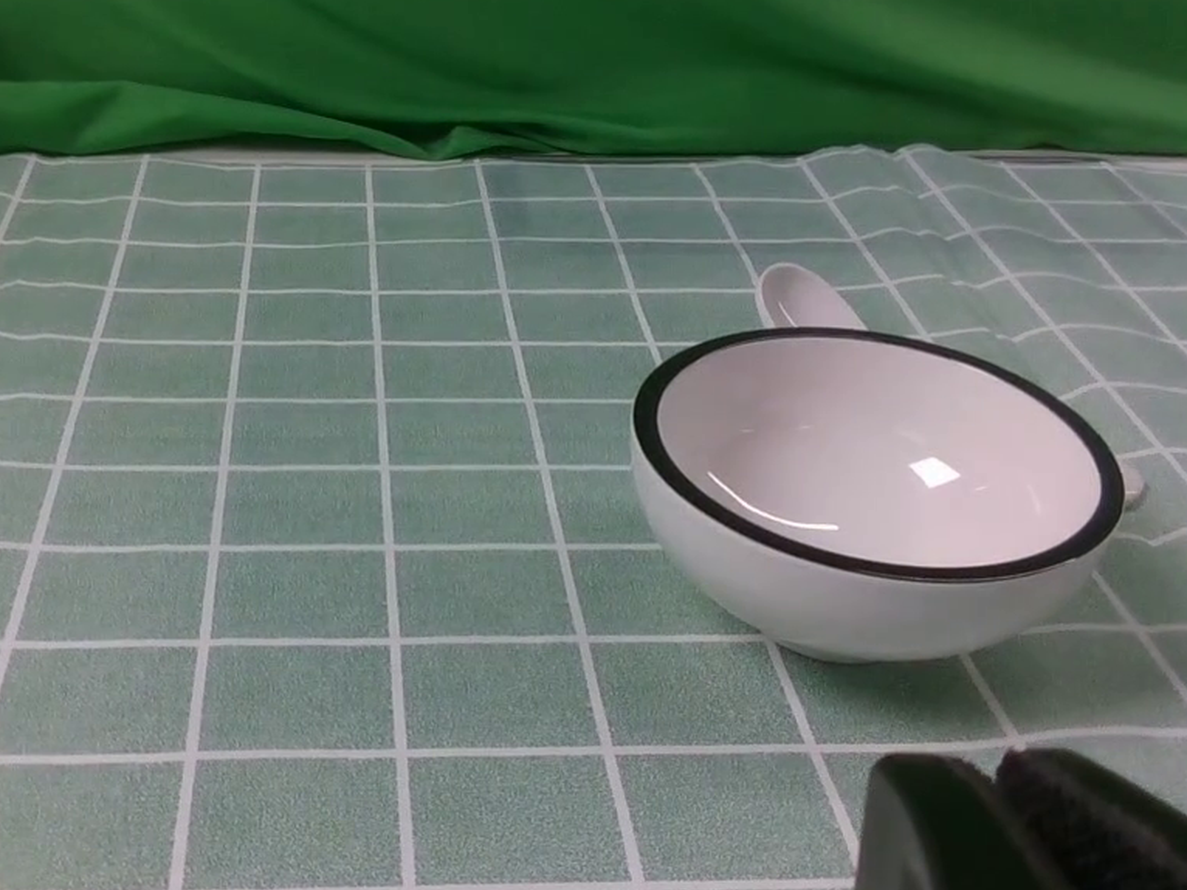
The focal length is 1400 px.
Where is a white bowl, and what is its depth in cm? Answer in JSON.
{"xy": [880, 495], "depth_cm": 36.4}
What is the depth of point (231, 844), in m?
0.29
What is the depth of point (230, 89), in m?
0.61
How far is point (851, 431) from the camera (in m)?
0.38
